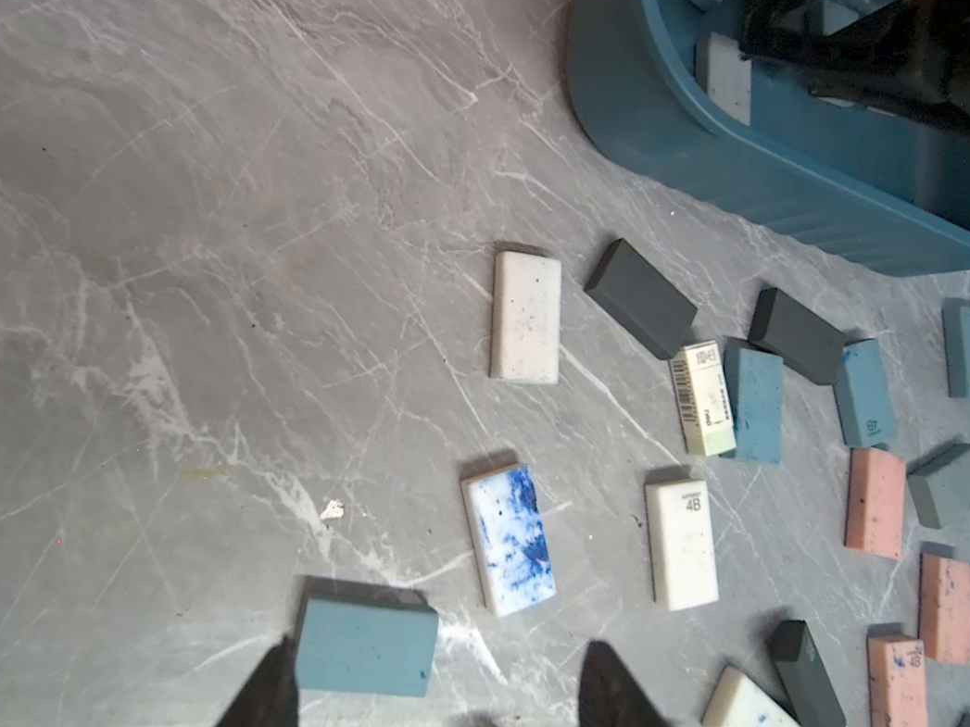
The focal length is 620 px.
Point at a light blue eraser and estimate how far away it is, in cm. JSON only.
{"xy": [365, 650], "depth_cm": 19.6}
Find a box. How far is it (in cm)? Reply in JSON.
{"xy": [730, 165], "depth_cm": 22.1}
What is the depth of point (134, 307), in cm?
19.2
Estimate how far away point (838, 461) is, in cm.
29.0
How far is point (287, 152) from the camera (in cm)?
21.4
